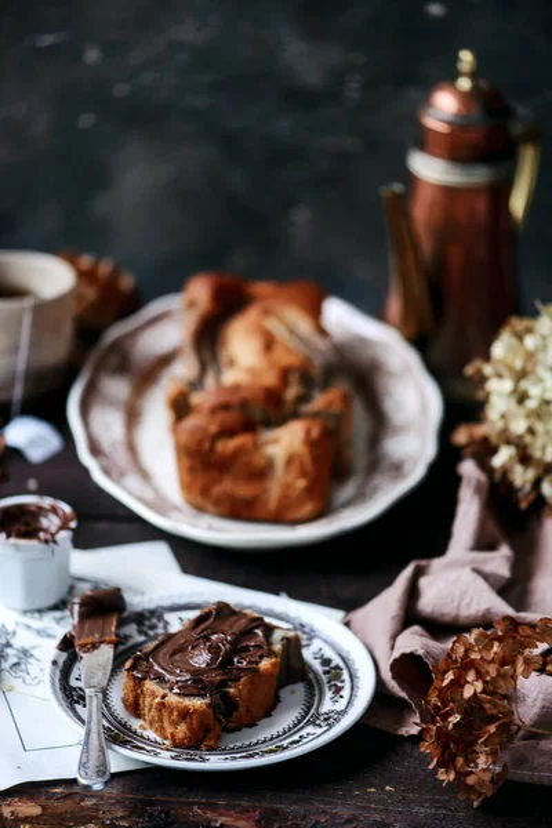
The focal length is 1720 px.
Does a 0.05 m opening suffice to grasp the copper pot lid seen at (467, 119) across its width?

no

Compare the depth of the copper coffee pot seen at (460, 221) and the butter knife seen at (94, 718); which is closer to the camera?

the butter knife

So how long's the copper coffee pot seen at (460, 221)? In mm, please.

approx. 238 mm

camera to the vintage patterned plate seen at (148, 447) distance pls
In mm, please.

approx. 1201 mm

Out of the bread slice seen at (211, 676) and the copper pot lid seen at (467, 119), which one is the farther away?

the copper pot lid

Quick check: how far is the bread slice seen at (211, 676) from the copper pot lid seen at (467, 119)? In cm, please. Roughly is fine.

approx. 47 cm

